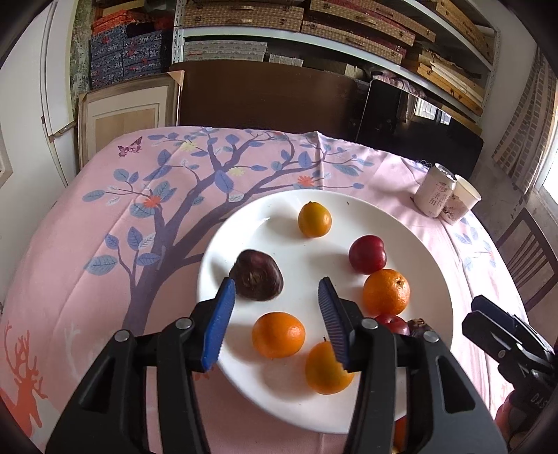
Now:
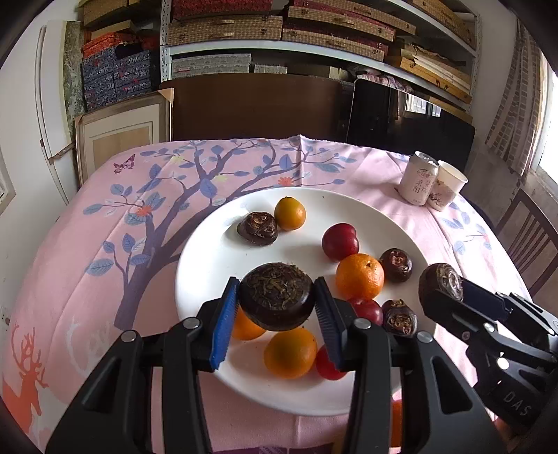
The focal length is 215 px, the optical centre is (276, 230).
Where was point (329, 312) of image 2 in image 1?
on the gripper
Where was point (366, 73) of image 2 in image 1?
[382, 74]
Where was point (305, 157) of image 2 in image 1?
[324, 156]
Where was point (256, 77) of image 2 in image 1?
[270, 67]
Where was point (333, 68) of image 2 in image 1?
[350, 65]
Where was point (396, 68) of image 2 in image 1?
[412, 73]
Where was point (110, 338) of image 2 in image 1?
hidden
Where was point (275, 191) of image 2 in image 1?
[298, 194]
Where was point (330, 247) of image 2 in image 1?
[357, 259]
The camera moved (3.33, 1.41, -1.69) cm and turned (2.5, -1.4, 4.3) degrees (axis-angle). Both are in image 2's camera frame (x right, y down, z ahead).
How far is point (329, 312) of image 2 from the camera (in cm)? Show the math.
Match in image 1: it moves with the camera, so can't triangulate
Estimated depth ≈ 8.6 cm
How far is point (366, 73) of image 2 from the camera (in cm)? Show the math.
Match in image 1: (382, 74)
Lens distortion: too large to triangulate
Estimated depth ≈ 85.3 cm
